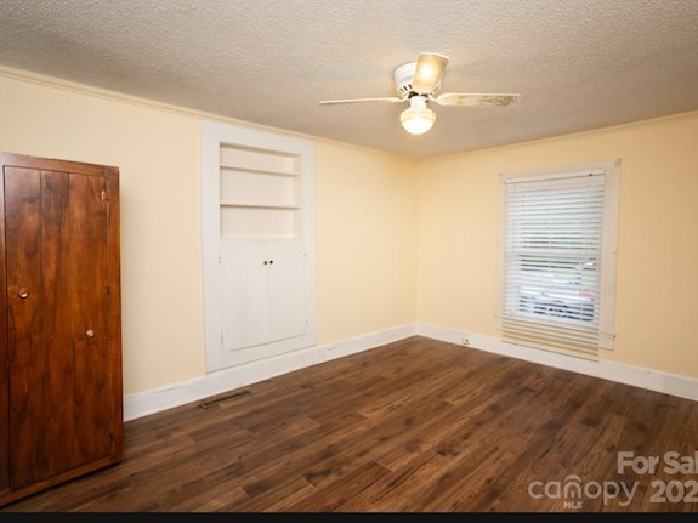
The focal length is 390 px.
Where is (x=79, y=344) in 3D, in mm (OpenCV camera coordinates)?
(-1479, 454, 2168)

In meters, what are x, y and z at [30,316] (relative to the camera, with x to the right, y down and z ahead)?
(-1.62, 0.28, 2.01)

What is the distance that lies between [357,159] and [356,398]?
2509 millimetres

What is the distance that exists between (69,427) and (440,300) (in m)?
3.82

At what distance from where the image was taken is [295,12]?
1.80 m

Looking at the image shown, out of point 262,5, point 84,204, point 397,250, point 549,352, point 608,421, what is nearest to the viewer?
point 262,5

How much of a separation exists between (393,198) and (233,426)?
10.1 feet

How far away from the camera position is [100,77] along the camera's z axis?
8.11 ft

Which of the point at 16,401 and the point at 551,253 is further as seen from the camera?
the point at 551,253

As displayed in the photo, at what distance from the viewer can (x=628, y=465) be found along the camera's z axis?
225 centimetres

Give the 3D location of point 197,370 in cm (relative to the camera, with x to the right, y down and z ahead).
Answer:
(-123, 89, 319)

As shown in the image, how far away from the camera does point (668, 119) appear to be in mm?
2919

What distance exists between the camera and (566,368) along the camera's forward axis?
3.76m

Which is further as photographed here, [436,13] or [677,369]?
[677,369]

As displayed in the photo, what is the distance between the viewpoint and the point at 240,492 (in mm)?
2067

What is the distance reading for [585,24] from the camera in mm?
1865

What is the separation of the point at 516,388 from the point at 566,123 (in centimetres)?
230

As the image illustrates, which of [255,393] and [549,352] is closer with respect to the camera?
[255,393]

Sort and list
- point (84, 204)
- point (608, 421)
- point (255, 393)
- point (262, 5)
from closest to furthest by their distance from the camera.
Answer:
point (262, 5)
point (84, 204)
point (608, 421)
point (255, 393)

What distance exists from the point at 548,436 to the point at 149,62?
3403 mm

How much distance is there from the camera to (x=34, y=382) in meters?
2.03

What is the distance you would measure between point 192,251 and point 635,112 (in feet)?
11.8

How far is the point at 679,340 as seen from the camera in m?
3.07
